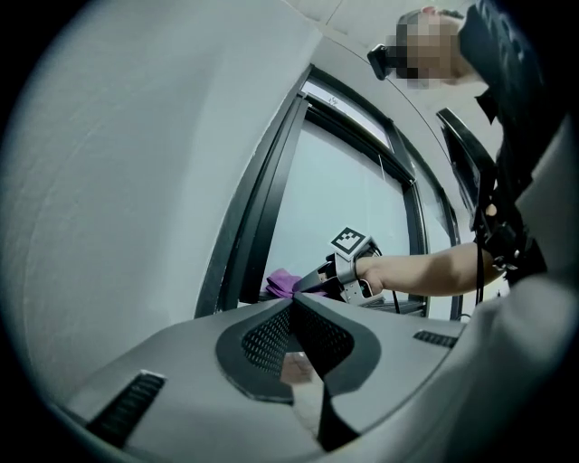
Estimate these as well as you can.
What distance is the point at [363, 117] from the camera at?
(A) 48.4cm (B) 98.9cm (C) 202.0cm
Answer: (B) 98.9cm
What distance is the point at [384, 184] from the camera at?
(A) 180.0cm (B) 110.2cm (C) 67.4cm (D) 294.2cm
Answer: (C) 67.4cm
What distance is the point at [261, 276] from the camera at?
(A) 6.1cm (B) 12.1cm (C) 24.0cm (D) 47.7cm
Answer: (C) 24.0cm
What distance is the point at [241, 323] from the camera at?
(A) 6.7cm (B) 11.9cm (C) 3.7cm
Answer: (A) 6.7cm
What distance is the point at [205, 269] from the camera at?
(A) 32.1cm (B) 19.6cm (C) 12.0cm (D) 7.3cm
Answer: (B) 19.6cm
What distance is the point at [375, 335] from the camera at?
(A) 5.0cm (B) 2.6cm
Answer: (A) 5.0cm
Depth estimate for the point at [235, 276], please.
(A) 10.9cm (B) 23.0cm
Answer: (B) 23.0cm
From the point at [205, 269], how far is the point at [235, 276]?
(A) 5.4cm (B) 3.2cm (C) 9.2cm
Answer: (A) 5.4cm
